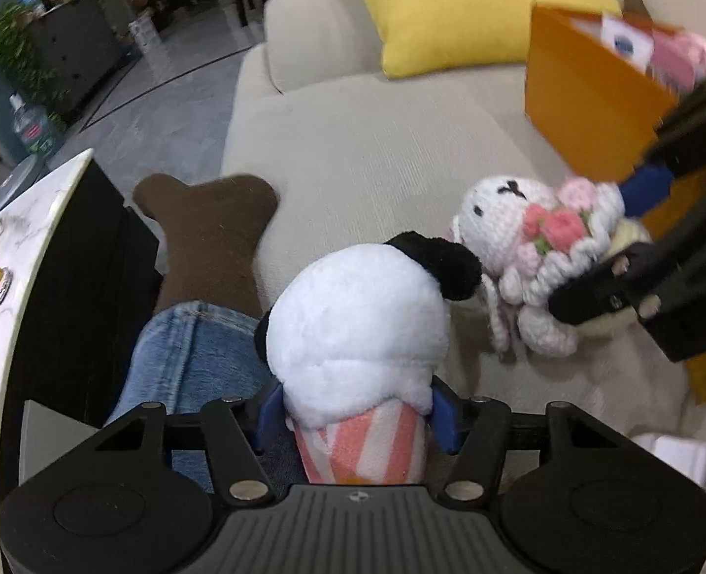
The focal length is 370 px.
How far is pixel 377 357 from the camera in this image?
123 mm

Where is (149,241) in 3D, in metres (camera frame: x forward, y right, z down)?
(0.731, -0.456, -0.105)

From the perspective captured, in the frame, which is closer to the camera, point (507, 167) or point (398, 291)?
point (398, 291)

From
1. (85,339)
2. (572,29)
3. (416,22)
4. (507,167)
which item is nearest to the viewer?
(572,29)

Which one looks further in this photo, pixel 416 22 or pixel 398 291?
pixel 416 22

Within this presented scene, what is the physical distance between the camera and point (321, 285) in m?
0.13

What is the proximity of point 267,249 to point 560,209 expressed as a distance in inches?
9.08

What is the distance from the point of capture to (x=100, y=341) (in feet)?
1.69

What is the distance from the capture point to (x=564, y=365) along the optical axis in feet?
0.60

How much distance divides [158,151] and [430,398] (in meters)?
1.49

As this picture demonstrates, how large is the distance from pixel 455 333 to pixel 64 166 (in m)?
0.74

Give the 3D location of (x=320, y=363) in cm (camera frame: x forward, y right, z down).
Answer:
(12.6, -1.1, 2.6)

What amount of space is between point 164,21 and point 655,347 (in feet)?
16.10

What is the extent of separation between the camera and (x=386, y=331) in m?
0.12

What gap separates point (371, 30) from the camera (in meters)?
0.43

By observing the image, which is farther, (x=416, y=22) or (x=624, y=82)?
(x=416, y=22)

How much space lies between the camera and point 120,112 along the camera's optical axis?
67.04 inches

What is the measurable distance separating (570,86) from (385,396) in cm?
24.9

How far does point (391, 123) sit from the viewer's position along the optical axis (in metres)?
0.34

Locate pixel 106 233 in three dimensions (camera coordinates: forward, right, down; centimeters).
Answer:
(57.4, -46.2, -10.4)

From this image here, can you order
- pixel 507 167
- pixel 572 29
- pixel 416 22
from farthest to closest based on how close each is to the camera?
pixel 416 22
pixel 507 167
pixel 572 29

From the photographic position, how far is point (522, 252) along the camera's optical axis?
0.467 ft

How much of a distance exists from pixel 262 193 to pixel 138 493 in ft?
0.97
